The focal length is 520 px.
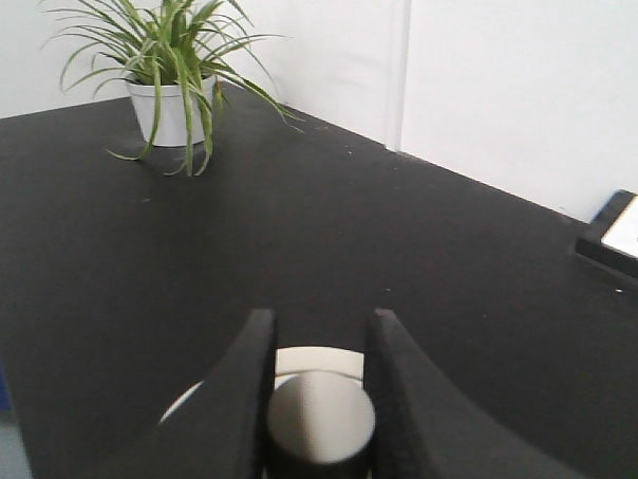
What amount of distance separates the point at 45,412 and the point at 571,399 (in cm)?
47.9

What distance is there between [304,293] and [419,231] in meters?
0.22

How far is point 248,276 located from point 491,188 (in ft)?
1.50

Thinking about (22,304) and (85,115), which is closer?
(22,304)

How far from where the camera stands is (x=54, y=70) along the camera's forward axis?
1277 mm

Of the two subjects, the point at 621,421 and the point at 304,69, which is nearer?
the point at 621,421

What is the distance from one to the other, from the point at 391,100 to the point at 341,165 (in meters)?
0.17

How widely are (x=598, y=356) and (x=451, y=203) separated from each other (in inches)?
13.79

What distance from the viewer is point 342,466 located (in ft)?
0.30

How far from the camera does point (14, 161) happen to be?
39.63 inches

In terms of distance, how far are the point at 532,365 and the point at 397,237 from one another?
0.27 meters

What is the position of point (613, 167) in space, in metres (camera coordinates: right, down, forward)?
(0.402, -0.099, 0.717)

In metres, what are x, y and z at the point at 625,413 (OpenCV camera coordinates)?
(0.273, 0.155, 0.475)

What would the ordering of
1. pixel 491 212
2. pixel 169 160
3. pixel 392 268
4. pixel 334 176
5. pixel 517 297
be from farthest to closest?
1. pixel 169 160
2. pixel 334 176
3. pixel 491 212
4. pixel 392 268
5. pixel 517 297

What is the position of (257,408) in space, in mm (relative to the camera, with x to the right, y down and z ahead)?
(-10, 26, 82)

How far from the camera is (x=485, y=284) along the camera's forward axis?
0.65 meters

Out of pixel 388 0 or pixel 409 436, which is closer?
pixel 409 436

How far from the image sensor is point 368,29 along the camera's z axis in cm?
99.7

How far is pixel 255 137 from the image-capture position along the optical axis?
1.10 m

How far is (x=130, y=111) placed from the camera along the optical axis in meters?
1.28

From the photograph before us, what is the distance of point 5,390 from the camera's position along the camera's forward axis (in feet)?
1.67

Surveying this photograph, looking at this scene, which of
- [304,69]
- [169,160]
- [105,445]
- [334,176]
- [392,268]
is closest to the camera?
[105,445]

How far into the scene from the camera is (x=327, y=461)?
3.57 inches
